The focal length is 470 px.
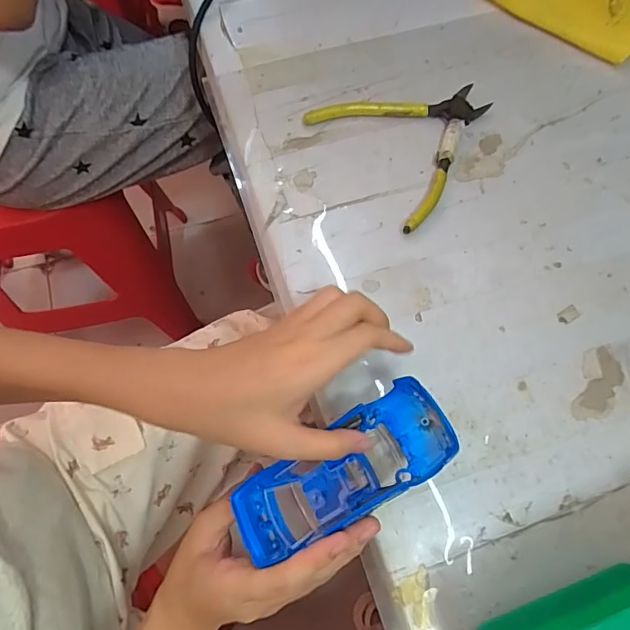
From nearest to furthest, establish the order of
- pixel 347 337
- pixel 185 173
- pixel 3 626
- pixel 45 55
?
pixel 347 337 < pixel 3 626 < pixel 45 55 < pixel 185 173

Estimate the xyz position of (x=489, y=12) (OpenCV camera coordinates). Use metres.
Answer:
(0.169, -0.294, 0.459)

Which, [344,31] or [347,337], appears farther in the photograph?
[344,31]

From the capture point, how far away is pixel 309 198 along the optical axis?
367mm

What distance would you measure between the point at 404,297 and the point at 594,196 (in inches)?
7.26

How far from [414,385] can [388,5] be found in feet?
1.241

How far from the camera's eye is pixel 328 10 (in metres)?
0.442

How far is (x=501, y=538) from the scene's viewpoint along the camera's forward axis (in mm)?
283

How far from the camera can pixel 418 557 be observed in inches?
11.01

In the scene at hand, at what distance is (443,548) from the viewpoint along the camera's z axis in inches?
11.02

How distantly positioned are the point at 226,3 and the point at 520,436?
45.7cm

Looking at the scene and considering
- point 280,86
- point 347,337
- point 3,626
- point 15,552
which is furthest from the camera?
point 280,86

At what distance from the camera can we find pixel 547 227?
1.208 ft

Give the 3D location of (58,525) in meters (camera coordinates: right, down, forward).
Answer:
(-0.212, 0.174, 0.391)

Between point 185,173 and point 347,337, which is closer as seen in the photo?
point 347,337

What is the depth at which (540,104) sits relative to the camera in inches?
16.20

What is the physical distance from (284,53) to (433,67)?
13.6 centimetres

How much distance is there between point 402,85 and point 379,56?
3.9cm

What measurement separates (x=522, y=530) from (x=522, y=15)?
461 mm

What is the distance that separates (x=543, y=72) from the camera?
42.7 centimetres

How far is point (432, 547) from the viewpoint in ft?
0.922

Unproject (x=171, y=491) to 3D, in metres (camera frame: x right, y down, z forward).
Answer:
(-0.150, 0.184, 0.495)

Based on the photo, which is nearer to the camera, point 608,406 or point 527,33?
point 608,406
